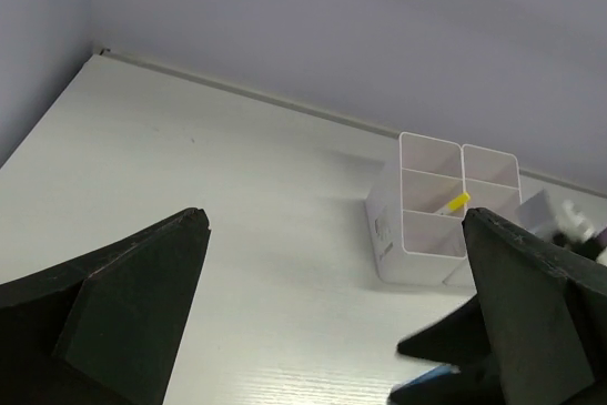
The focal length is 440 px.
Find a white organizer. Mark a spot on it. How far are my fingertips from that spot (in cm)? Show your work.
Where the fingertips would meet: pixel (334, 215), depth ~ 14.9 cm
White organizer: pixel (411, 262), depth ~ 52.7 cm
Forward = object depth - fingertip depth = 52.7 - 14.9 = 37.8 cm
Right of the fingertips ~ 7.8 cm
Down from the fingertips ~ 9.8 cm
Straight-line distance = sqrt(forward**2 + right**2 + down**2) = sqrt(37.8**2 + 7.8**2 + 9.8**2) = 39.8 cm
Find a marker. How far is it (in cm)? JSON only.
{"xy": [463, 198], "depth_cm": 57.2}
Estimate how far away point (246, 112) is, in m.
0.695
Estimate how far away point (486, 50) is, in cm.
72.1
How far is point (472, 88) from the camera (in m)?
0.772
